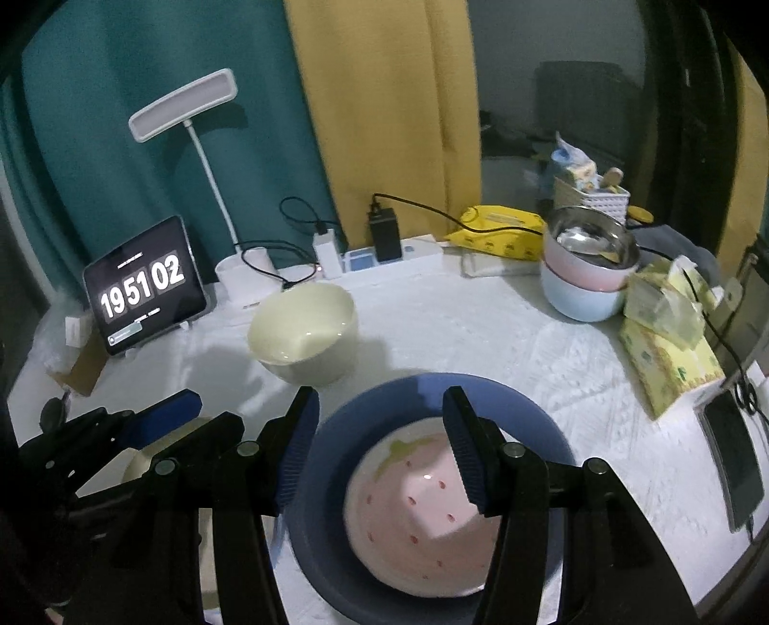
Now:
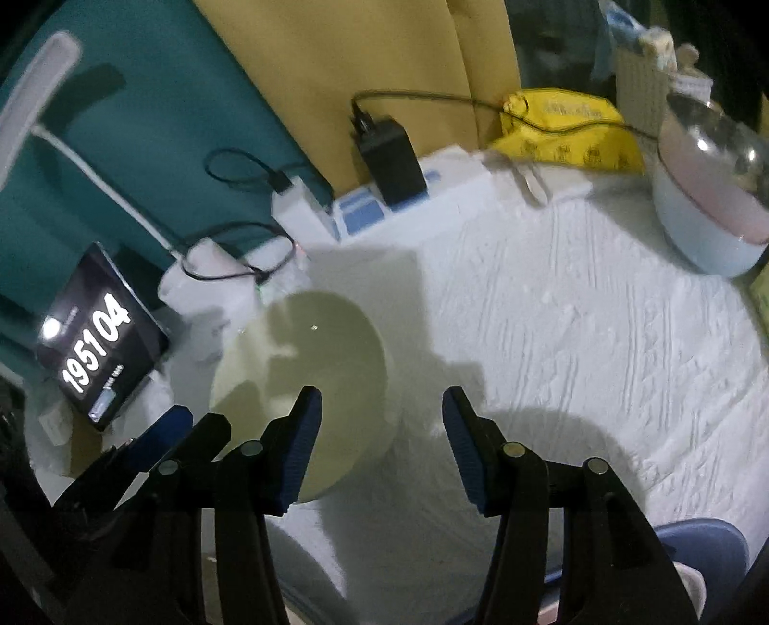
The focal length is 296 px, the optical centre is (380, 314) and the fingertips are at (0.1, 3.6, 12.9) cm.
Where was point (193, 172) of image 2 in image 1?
[271, 203]
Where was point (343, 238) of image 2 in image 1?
[347, 271]
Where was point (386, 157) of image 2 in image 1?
[383, 231]
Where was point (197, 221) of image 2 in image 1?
[260, 234]
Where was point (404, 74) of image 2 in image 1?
[407, 184]
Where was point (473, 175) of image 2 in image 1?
[432, 252]
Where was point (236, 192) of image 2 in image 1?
[290, 227]
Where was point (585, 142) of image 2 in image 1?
[504, 240]
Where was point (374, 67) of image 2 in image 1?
[391, 177]
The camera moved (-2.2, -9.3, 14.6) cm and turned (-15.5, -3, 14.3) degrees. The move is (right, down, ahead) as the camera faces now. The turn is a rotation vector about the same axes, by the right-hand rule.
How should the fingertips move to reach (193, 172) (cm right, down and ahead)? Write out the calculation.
Match in image 1: (271, 203)
Lens distortion: too large to triangulate
Estimated depth ≈ 22.1 cm
Right of the camera ≈ -18.1 cm
Down from the camera ≈ -13.7 cm
From the fingertips = (right, down, depth) − fingertips = (-18.1, -13.7, 22.1) − (0.1, 3.6, 12.9) = (-18.2, -17.3, 9.2) cm
Is that point where the fingertips would close? no
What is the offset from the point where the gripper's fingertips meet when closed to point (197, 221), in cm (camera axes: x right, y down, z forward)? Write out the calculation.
Match in image 1: (260, 234)
Lens distortion: too large to triangulate
Estimated depth ≈ 25.3 cm
Right of the camera ≈ -18.9 cm
Down from the camera ≈ -9.6 cm
From the fingertips = (right, down, depth) − fingertips = (-18.9, -9.6, 25.3) − (0.1, 3.6, 12.9) = (-19.0, -13.2, 12.4) cm
Is that point where the fingertips would close? no
